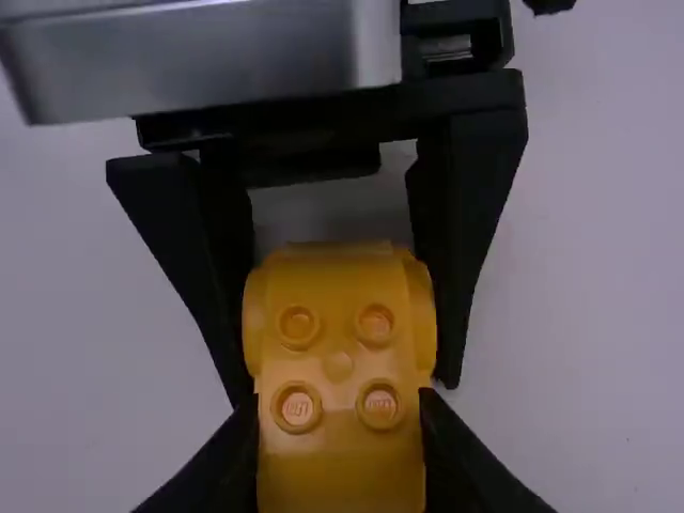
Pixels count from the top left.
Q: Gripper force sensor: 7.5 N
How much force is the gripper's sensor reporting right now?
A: 7.5 N
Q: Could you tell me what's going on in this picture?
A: A black gripper with a silver part at the top has its fingers around a yellow plastic toy piece with round studs. Behind it is a plain, pale surface, and the lighting is rather dim.
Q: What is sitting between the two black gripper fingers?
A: A yellow toy piece with round studs
